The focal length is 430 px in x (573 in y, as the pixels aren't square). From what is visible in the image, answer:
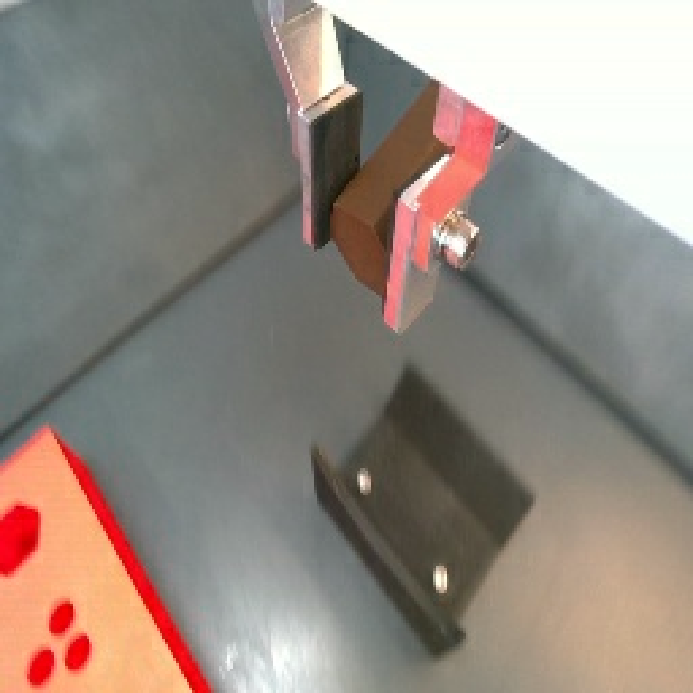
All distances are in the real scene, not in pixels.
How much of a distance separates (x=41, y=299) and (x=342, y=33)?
0.370m

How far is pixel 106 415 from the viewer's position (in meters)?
0.364

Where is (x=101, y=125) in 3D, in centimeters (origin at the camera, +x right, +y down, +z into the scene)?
(-20.6, -14.6, 36.6)

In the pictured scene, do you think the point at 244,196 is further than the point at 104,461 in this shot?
Yes

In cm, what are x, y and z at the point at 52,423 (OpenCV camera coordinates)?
(-24.5, 4.8, 36.0)

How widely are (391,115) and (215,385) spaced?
0.282 metres

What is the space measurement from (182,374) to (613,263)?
381 mm

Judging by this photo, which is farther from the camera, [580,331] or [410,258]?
[580,331]

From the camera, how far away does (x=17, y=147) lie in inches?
13.34

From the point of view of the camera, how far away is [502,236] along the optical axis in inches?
15.77

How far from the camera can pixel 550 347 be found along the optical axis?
39.2cm

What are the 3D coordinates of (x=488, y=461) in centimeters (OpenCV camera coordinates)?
(11.0, 6.2, 31.0)

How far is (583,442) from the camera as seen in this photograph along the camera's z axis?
353 mm

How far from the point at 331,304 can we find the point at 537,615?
256mm

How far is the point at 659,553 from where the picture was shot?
316 mm

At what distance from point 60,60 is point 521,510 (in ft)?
1.477

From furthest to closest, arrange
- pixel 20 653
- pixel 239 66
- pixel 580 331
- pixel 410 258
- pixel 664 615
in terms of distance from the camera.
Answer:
pixel 239 66 > pixel 580 331 > pixel 664 615 > pixel 20 653 > pixel 410 258

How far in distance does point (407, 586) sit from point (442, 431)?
10.3 centimetres

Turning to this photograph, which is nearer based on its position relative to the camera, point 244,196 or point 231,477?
point 231,477

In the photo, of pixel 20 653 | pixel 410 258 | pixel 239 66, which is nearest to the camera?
pixel 410 258

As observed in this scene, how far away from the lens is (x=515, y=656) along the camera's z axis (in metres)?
0.288

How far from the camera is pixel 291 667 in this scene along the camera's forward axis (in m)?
0.287

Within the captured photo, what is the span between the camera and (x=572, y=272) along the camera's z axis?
14.65 inches
